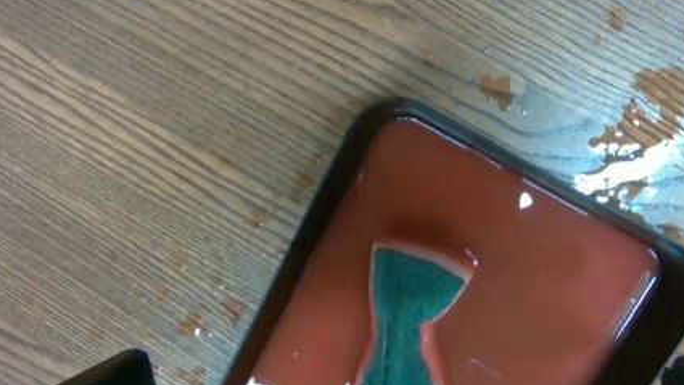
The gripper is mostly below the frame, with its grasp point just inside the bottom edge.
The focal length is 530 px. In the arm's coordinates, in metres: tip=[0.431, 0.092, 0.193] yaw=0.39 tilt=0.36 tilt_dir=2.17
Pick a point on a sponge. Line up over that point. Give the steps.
Sponge: at (419, 276)
Where the gripper would land: (434, 221)
Error right in the image ≈ -0.007 m
Error up in the image ≈ -0.024 m
Image right, in the arm's axes = (cos(yaw), sin(yaw)) = (cos(0.39), sin(0.39)) = (0.925, 0.380)
Image up, in the arm's axes = (-sin(yaw), cos(yaw)) = (-0.380, 0.925)
Move = error right · image right + error up · image up = -0.007 · (0.925, 0.380) + (-0.024) · (-0.380, 0.925) = (0.003, -0.025) m
Goal = tip + move = (0.431, 0.092) + (0.003, -0.025) = (0.434, 0.067) m
Distance to move = √(0.003² + (-0.025)²) = 0.025 m
Lined up to begin with (within 0.02 m)? 0.025 ≥ 0.02, so no
